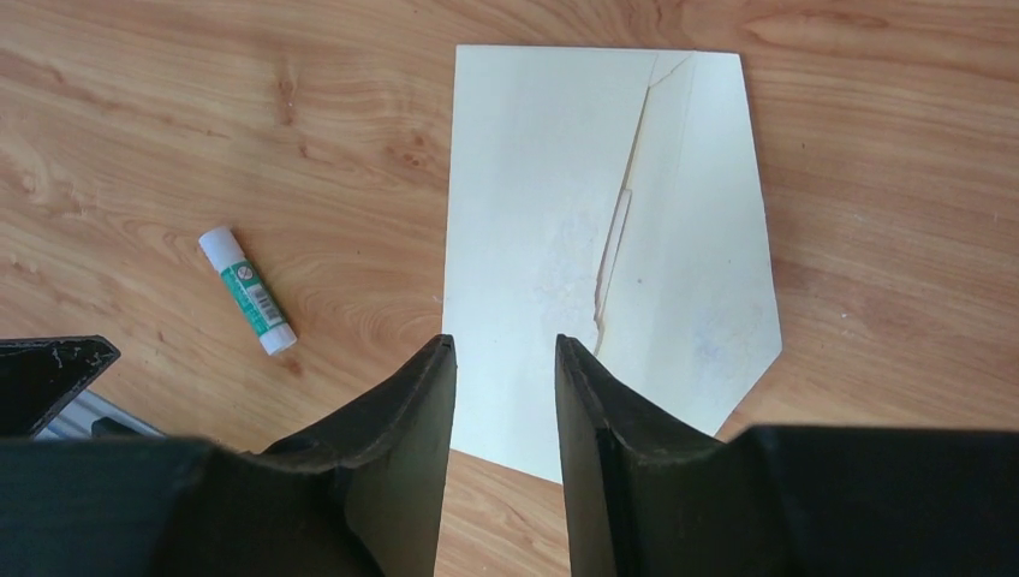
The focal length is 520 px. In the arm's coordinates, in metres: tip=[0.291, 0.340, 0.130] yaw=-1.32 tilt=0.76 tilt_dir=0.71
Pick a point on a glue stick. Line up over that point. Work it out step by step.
Glue stick: pixel (221, 247)
Going straight down, the gripper lands at: (585, 276)
Error right in the image ≈ -0.227 m
Error up in the image ≈ 0.005 m
Image right, in the arm's axes = (cos(yaw), sin(yaw)) = (cos(-1.32), sin(-1.32)) = (0.248, -0.969)
Image up, in the arm's axes = (-sin(yaw), cos(yaw)) = (0.969, 0.248)
Move = error right × image right + error up × image up = -0.227 × (0.248, -0.969) + 0.005 × (0.969, 0.248) = (-0.051, 0.221) m
Goal = tip + move = (0.291, 0.340) + (-0.051, 0.221) = (0.240, 0.561) m
Length of the move = √((-0.051)² + 0.221²) = 0.227 m
Lined up already (within 0.02 m)? 0.227 ≥ 0.02, so no
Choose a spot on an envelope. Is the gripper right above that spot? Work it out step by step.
Envelope: pixel (606, 233)
Going straight down, the gripper lands at: (585, 276)
Error right in the image ≈ 0.011 m
Error up in the image ≈ 0.021 m
Image right, in the arm's axes = (cos(yaw), sin(yaw)) = (cos(-1.32), sin(-1.32)) = (0.248, -0.969)
Image up, in the arm's axes = (-sin(yaw), cos(yaw)) = (0.969, 0.248)
Move = error right × image right + error up × image up = 0.011 × (0.248, -0.969) + 0.021 × (0.969, 0.248) = (0.023, -0.005) m
Goal = tip + move = (0.291, 0.340) + (0.023, -0.005) = (0.314, 0.335) m
Length of the move = √(0.023² + (-0.005)²) = 0.024 m
Lined up (within 0.02 m)? 0.024 ≥ 0.02, so no
